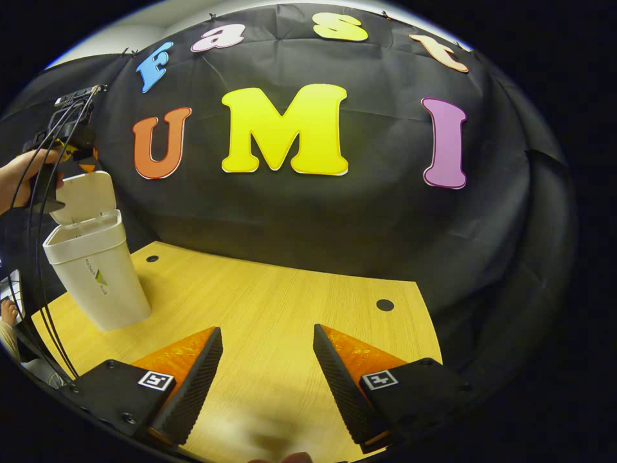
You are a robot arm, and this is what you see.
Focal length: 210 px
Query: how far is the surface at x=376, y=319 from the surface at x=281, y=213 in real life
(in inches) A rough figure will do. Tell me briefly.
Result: Looks like 16 inches.
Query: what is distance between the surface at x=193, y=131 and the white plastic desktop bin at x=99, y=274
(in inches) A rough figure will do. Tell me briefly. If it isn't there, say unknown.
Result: 20 inches or so.
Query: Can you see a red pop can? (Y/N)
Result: N
